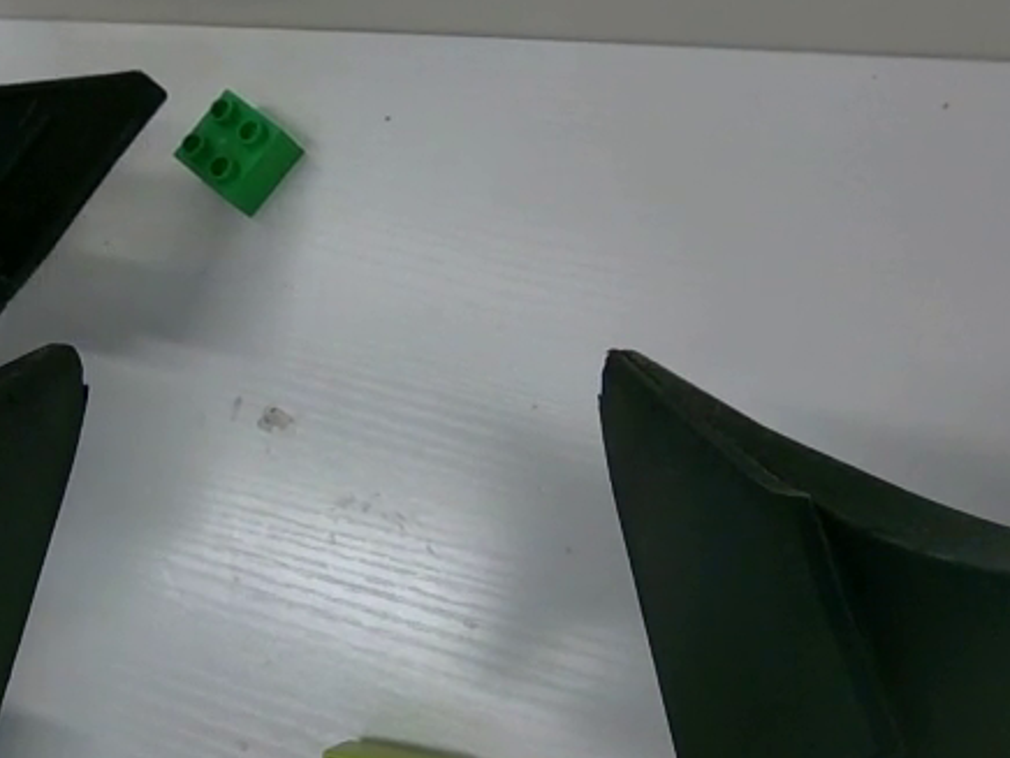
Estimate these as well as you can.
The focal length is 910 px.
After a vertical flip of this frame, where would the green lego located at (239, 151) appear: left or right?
Left.
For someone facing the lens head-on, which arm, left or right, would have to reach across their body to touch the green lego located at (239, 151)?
Left.
